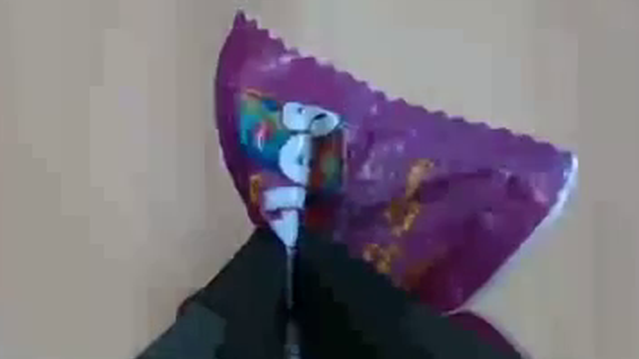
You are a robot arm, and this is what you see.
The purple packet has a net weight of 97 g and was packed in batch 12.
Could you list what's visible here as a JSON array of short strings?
["purple packet", "dark gripper fingers", "beige surface"]

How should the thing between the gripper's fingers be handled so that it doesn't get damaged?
Grip it gently, since squeezing too hard could crush or tear it.

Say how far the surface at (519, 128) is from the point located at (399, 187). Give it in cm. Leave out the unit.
12.1

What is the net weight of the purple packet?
The purple packet has a net weight of 97 g.

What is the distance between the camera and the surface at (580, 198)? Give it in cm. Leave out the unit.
20.9

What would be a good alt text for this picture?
A blurry close-up of dark gripper fingers at a shiny purple packet with a zigzag edge, over a plain beige surface.

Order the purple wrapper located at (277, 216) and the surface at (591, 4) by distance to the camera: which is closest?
purple wrapper located at (277, 216)

